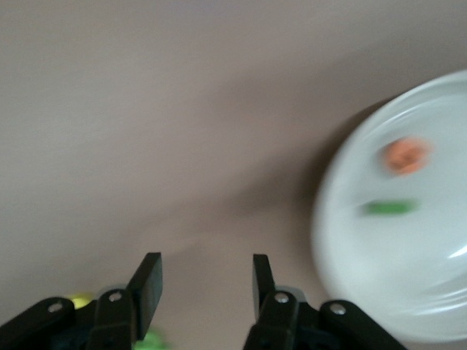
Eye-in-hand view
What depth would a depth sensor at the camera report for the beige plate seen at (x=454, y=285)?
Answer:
About 9.7 inches.
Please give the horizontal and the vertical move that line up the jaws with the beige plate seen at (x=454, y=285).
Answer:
7.5 inches to the right and 2.1 inches down to line up with the beige plate seen at (x=454, y=285).
